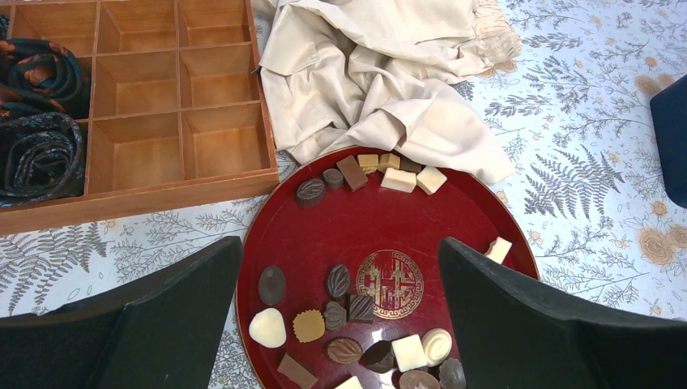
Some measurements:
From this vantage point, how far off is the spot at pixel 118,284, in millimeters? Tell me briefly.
Roughly 328 millimeters.

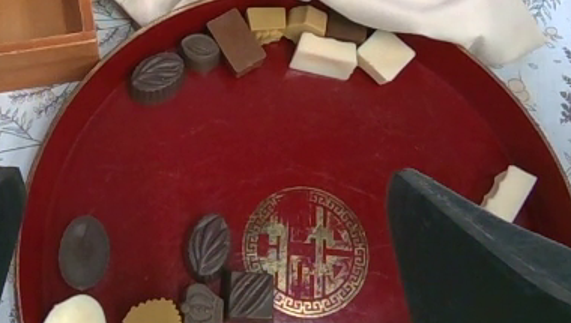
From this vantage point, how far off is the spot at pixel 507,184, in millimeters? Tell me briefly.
Roughly 378 millimeters.

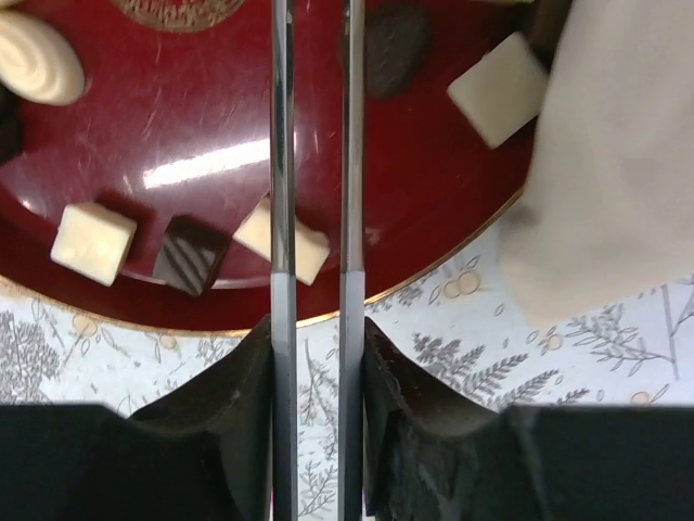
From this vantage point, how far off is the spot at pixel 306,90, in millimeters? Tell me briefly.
Roughly 175 millimeters.

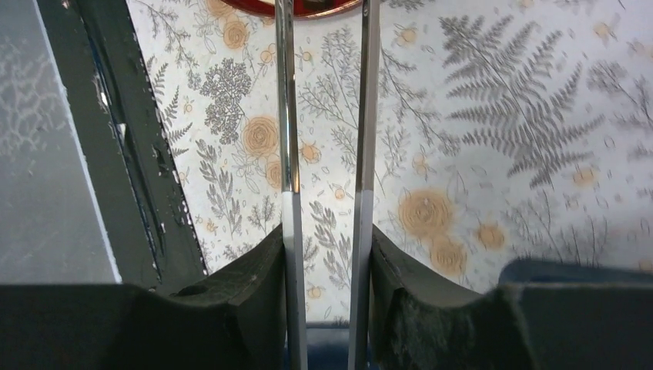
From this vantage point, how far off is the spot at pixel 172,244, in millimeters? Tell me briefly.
Roughly 367 millimeters.

